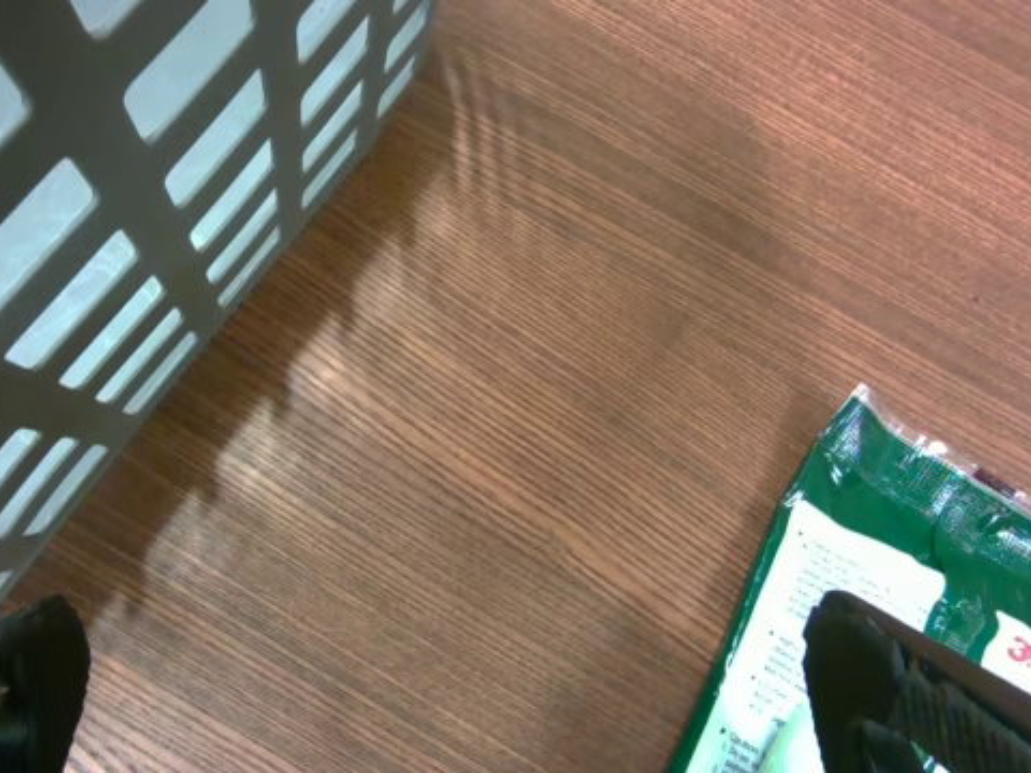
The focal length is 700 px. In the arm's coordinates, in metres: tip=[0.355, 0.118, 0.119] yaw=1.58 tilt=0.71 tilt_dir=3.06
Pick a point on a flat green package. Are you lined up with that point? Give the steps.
Flat green package: pixel (933, 591)
Where the gripper would land if lowered vertically: (414, 595)
Offset right in the image: about 0.167 m
Offset up in the image: about 0.002 m
Image right, in the arm's axes = (cos(yaw), sin(yaw)) = (cos(1.58), sin(1.58)) = (-0.009, 1.000)
Image up, in the arm's axes = (-sin(yaw), cos(yaw)) = (-1.000, -0.009)
Move = offset right * image right + offset up * image up = 0.167 * (-0.009, 1.000) + 0.002 * (-1.000, -0.009) = (-0.004, 0.167) m
Goal = tip + move = (0.355, 0.118) + (-0.004, 0.167) = (0.351, 0.285) m
Length of the move = sqrt((-0.004)^2 + 0.167^2) = 0.167 m
Lined up (within 0.02 m)? 0.167 >= 0.02, so no
